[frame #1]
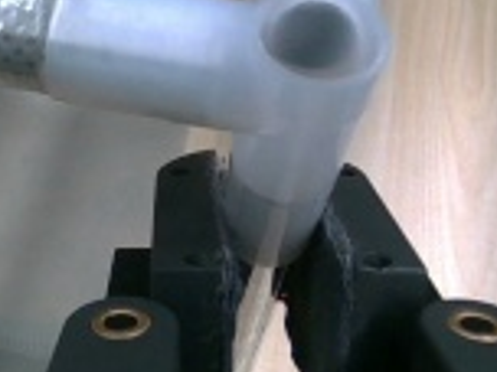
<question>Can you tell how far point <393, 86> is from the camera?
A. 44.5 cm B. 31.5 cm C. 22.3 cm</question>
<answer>B</answer>
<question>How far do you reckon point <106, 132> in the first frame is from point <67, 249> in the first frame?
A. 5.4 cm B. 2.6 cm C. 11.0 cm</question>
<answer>A</answer>
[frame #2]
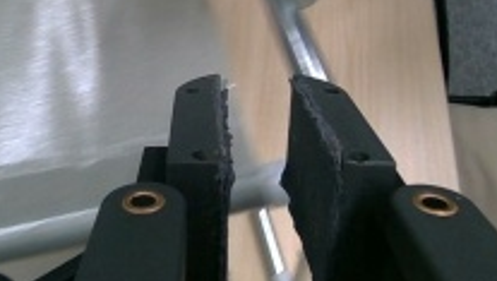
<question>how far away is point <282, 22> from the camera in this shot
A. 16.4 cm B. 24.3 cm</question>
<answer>A</answer>
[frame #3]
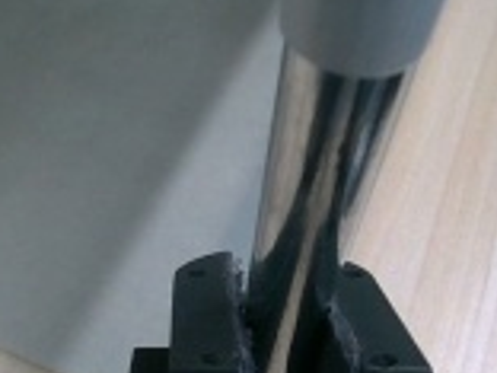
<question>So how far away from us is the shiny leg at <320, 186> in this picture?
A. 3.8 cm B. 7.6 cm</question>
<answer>B</answer>
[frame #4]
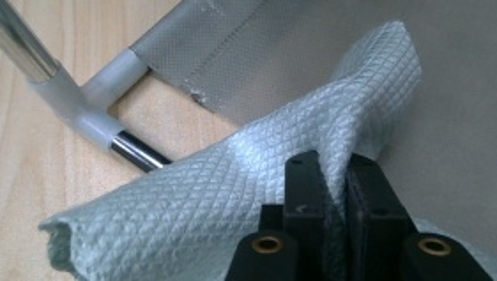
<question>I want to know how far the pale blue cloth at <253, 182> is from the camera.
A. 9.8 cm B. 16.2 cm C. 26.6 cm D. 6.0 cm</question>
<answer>A</answer>
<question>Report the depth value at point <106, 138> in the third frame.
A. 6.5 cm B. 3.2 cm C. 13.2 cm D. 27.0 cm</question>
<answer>D</answer>
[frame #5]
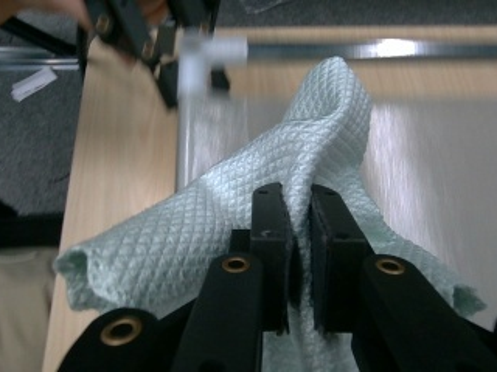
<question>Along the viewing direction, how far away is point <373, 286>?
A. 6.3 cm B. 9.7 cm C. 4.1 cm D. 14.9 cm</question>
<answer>A</answer>
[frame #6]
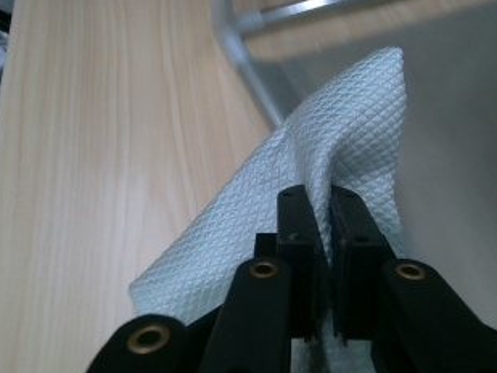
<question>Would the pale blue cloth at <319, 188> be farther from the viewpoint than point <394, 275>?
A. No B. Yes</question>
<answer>B</answer>
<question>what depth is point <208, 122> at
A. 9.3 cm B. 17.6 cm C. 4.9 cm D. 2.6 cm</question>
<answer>B</answer>
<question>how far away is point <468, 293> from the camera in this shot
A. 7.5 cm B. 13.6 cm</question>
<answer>B</answer>
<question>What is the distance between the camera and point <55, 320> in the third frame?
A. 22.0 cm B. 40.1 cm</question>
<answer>A</answer>
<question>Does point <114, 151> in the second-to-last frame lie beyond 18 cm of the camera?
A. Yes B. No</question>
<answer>A</answer>
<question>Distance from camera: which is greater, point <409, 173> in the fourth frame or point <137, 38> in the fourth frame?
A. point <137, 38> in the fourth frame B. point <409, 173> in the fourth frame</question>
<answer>A</answer>
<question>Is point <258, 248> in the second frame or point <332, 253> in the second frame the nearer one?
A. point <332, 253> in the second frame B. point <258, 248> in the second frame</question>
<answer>A</answer>
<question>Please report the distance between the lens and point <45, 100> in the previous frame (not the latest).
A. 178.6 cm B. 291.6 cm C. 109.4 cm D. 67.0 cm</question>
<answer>C</answer>
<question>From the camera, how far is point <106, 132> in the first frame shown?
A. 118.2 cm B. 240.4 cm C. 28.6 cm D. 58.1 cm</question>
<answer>C</answer>
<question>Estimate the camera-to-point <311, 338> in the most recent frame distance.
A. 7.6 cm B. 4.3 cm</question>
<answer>A</answer>
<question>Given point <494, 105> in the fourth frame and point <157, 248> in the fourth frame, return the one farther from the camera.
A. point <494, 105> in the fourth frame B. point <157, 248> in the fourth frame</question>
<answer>A</answer>
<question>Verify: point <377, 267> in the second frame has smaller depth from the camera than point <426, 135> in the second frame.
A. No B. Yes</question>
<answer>B</answer>
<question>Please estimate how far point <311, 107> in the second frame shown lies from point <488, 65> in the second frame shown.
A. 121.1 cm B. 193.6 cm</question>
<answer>A</answer>
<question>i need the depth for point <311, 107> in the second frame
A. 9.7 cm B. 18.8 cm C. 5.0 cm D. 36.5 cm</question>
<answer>A</answer>
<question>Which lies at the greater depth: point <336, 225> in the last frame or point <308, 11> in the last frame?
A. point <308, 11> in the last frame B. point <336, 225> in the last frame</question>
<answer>A</answer>
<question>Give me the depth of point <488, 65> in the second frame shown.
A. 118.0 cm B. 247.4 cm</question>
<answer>A</answer>
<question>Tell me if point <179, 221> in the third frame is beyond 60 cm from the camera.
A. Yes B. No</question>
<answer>B</answer>
